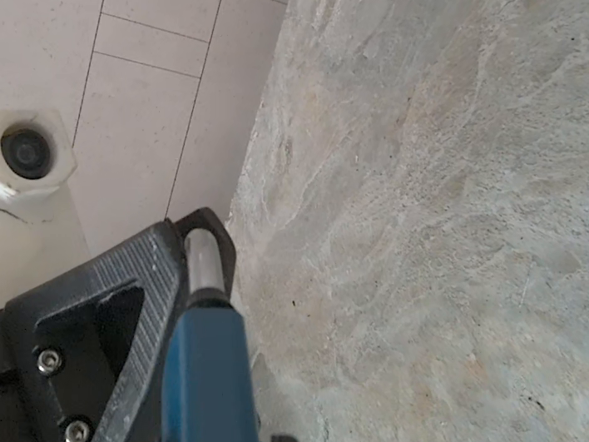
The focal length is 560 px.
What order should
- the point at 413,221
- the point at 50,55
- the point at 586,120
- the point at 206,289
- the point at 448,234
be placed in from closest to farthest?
the point at 206,289, the point at 586,120, the point at 448,234, the point at 413,221, the point at 50,55

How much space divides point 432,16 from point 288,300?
243 millimetres

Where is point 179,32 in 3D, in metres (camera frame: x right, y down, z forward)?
(-0.125, -0.186, 0.567)

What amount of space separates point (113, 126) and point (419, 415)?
0.391 m

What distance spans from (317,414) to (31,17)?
417 millimetres

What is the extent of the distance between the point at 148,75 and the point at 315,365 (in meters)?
0.320

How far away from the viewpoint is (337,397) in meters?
0.434

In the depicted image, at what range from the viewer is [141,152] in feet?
1.964

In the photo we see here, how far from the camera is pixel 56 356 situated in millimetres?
164

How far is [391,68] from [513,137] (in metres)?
0.113

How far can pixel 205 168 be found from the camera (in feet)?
2.109

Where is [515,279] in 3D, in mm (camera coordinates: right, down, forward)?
(113, 27, 327)

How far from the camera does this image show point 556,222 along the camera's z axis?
1.020ft

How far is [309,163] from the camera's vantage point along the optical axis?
488 millimetres

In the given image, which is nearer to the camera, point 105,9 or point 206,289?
point 206,289

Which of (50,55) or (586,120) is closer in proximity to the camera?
(586,120)

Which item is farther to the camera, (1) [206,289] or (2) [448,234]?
(2) [448,234]

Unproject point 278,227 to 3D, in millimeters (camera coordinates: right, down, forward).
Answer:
(-19, 5, 519)

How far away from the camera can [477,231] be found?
348 millimetres

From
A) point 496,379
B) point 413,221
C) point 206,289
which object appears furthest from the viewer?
point 413,221

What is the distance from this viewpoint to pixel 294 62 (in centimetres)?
52.0

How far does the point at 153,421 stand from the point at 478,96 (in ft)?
0.913

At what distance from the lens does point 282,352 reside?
0.495m
